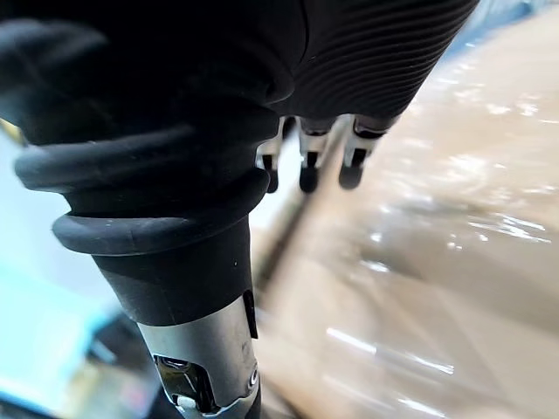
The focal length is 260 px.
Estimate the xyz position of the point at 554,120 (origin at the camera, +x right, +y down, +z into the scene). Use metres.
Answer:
(0.141, -0.050, 0.129)

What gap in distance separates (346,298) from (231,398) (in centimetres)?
7.8

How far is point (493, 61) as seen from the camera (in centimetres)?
17.1

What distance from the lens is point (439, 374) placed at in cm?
10.1

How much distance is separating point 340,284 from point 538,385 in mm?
82

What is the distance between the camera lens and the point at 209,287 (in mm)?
63

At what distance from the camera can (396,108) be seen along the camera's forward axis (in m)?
0.082

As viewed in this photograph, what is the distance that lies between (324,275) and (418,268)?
0.162ft

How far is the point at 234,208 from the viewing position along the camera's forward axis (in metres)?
0.055

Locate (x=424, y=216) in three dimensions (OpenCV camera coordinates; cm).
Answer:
(8.0, -0.2, 13.9)

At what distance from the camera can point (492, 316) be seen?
101 millimetres

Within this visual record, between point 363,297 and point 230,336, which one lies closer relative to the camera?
point 230,336

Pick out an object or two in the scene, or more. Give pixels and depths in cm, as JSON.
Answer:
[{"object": "taped box", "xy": [437, 219], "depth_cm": 13.5}]

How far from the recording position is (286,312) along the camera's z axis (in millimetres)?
156

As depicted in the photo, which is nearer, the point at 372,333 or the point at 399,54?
the point at 399,54

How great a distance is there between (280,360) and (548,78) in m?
0.216

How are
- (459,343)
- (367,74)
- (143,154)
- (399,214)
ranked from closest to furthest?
1. (143,154)
2. (367,74)
3. (459,343)
4. (399,214)

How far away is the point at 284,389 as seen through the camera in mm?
131
